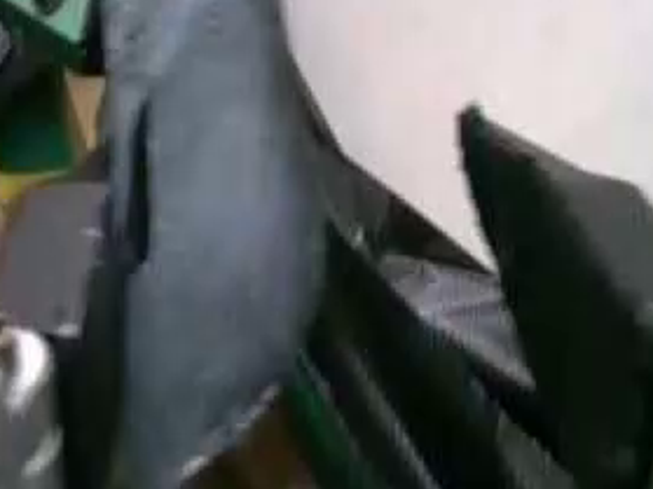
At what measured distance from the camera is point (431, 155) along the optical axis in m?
0.640

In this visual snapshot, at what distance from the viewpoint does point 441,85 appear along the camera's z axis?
626mm

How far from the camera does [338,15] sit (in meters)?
0.732

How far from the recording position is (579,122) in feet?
1.723

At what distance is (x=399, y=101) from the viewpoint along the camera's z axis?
66.9 centimetres

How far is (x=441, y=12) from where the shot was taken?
0.622 metres

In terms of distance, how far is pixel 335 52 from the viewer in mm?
739

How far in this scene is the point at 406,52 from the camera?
657 mm
